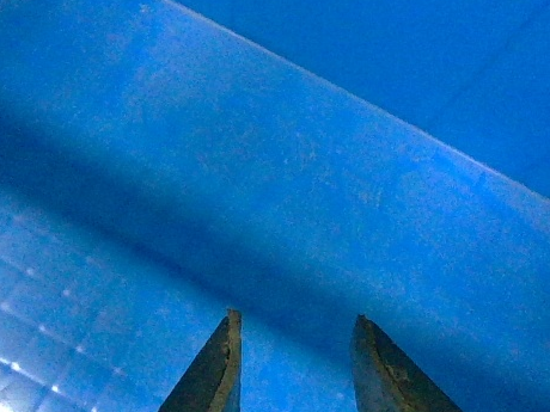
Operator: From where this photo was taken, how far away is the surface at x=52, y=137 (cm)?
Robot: The depth is 26.4 centimeters.
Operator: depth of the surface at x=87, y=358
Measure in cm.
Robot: Approximately 22.5 centimeters.
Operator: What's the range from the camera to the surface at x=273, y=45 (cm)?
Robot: I'd say 30.0 centimeters.
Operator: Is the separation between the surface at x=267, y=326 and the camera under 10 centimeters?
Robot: No.
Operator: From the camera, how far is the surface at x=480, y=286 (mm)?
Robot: Approximately 277 millimeters.
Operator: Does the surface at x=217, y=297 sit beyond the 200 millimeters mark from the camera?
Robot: Yes.
